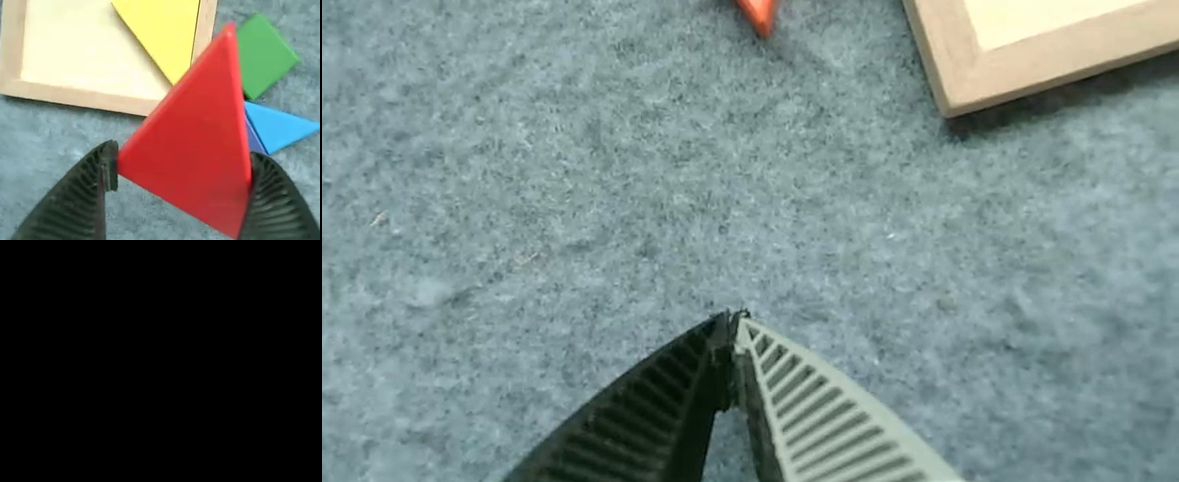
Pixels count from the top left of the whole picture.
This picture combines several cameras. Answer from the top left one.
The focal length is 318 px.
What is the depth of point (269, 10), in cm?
18.0
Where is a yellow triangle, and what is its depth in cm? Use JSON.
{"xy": [162, 3], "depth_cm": 17.5}
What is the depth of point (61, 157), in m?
0.195
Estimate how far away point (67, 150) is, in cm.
19.5
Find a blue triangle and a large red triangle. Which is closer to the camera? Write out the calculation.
Blue triangle: at (278, 126), depth ≈ 17.5 cm
Large red triangle: at (193, 129), depth ≈ 10.2 cm
Comparison: 10.2 < 17.5
Answer: large red triangle
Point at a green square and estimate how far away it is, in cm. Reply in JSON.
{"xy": [262, 54], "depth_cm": 17.4}
